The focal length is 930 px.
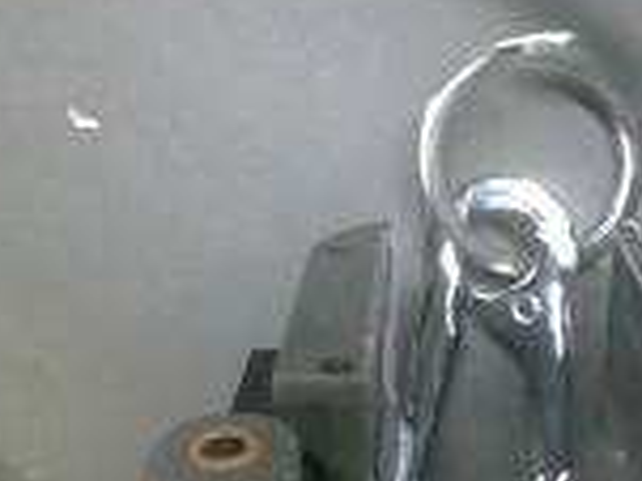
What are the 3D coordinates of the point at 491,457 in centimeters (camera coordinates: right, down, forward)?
(2.1, 2.6, 10.9)

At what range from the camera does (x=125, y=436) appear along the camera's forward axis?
0.393 feet

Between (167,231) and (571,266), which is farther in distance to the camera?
(167,231)

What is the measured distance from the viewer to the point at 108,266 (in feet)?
0.403

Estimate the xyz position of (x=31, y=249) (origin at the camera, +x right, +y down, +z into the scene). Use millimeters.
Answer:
(-37, 1, 124)

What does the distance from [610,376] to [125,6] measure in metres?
0.079

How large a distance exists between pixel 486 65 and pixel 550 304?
4.0 centimetres

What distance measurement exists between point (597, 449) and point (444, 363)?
0.076 feet

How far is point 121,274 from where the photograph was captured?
0.123 meters

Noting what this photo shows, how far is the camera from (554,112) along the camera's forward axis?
0.120 metres

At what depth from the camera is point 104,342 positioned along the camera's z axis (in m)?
0.122

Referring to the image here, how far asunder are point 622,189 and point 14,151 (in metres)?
0.080

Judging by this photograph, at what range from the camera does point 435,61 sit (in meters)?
0.122

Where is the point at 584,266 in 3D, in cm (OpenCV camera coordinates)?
(2.8, 0.3, 9.7)

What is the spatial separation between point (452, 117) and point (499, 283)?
0.106 feet

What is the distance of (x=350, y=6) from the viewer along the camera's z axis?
124 millimetres

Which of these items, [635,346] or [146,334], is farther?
[146,334]

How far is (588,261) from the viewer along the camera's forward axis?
97 mm

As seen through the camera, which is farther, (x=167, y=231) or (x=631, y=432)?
(x=167, y=231)

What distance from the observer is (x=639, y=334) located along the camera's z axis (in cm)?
8.6
